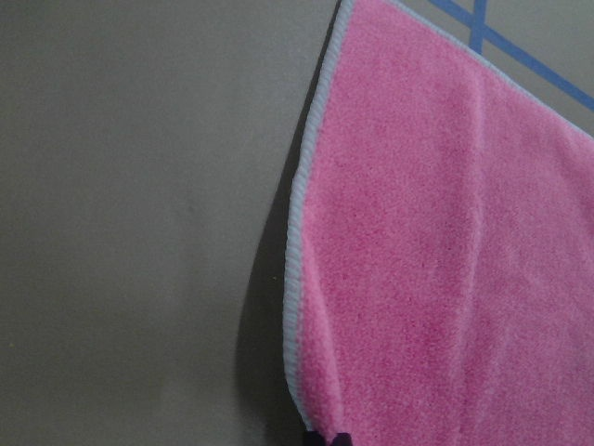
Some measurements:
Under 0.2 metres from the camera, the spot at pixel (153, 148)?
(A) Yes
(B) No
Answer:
A
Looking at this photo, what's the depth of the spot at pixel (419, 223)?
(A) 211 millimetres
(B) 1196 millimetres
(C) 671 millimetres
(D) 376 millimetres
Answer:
A
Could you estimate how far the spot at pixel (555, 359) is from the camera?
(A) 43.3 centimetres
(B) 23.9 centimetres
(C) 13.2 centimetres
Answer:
B
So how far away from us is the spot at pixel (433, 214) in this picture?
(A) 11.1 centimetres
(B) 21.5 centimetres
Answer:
B
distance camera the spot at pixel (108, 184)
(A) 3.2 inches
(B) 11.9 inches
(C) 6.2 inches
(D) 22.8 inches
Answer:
C
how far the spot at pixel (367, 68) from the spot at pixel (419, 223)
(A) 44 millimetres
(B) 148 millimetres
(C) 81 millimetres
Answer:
C
